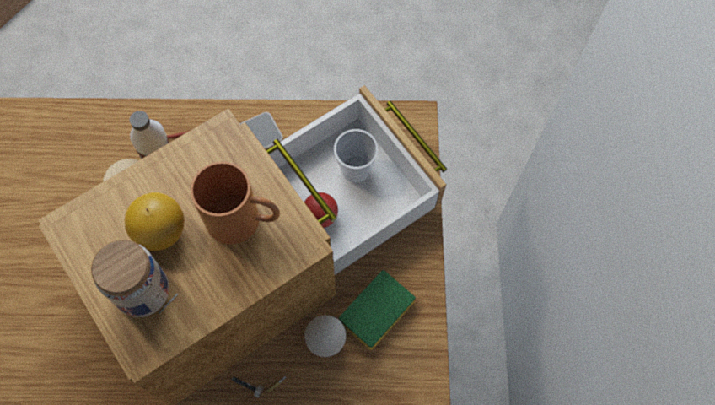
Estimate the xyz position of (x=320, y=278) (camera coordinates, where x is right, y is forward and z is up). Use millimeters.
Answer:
(-56, 1144, -115)

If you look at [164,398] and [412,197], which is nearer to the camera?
[164,398]

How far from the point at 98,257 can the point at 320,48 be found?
4.759 feet

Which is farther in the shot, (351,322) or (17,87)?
(17,87)

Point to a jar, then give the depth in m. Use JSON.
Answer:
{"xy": [130, 278], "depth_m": 0.936}

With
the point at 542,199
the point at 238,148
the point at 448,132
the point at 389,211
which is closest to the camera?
the point at 238,148

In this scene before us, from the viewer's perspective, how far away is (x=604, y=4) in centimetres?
235.1

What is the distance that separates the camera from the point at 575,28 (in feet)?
7.60

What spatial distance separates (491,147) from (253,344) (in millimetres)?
1158

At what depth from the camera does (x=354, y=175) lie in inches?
51.29

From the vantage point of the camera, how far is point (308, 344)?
120.9cm

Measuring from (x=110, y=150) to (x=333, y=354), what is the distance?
0.57 m

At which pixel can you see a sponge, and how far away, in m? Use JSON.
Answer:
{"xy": [377, 310], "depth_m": 1.252}

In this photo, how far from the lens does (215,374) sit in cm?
121.5

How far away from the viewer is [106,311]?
103.5cm

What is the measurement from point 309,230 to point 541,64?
1410mm

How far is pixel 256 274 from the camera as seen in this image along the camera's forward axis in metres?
1.06

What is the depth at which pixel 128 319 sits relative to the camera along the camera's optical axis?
1031 millimetres

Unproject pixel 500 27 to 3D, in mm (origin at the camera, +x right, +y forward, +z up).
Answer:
(439, 2314, 538)
